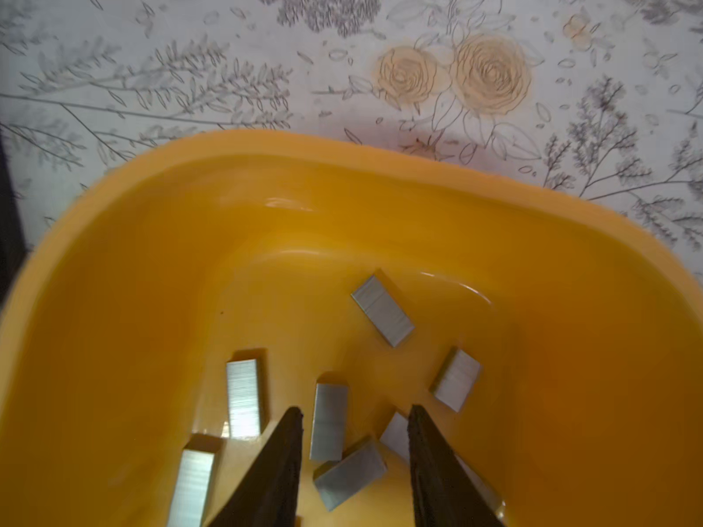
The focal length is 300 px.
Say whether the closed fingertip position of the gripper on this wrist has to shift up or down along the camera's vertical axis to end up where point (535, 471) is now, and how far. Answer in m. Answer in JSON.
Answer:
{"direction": "down", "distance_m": 0.027}

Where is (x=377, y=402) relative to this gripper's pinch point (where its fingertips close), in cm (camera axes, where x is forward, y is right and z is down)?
(2.8, 1.0, 0.6)

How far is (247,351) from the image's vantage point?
12.3 centimetres

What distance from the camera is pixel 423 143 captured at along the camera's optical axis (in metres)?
0.136

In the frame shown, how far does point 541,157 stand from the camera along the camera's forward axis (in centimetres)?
13.8

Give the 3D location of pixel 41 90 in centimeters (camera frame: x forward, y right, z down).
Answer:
(12.9, -13.5, -7.1)

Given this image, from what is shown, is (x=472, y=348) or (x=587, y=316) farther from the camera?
(x=472, y=348)

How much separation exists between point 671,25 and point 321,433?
0.252 metres

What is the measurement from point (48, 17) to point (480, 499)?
23.0cm

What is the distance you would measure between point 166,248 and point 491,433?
0.448 feet

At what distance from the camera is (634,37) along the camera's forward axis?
14.5 centimetres

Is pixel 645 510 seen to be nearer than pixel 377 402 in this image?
Yes

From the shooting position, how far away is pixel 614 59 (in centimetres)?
14.4

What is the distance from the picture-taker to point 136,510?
106 millimetres

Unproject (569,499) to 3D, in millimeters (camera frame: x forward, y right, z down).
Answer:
(102, 75, 76)

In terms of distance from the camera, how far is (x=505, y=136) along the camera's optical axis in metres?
0.138

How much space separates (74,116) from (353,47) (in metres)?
0.127

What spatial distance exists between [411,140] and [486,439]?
0.126m

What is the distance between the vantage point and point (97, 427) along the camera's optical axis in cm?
8.1

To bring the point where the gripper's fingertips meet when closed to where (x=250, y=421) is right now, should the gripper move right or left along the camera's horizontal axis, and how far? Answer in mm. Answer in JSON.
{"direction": "left", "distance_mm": 39}

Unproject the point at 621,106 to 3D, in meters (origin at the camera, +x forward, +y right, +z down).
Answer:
(0.142, 0.134, -0.073)

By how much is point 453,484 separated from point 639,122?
0.181m

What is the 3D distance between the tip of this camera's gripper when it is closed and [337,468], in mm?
33

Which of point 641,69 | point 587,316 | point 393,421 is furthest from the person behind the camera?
point 641,69

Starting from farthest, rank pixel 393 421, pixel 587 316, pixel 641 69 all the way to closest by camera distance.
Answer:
1. pixel 641 69
2. pixel 393 421
3. pixel 587 316

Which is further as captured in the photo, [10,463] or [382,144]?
[382,144]

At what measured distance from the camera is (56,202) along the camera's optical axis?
126 millimetres
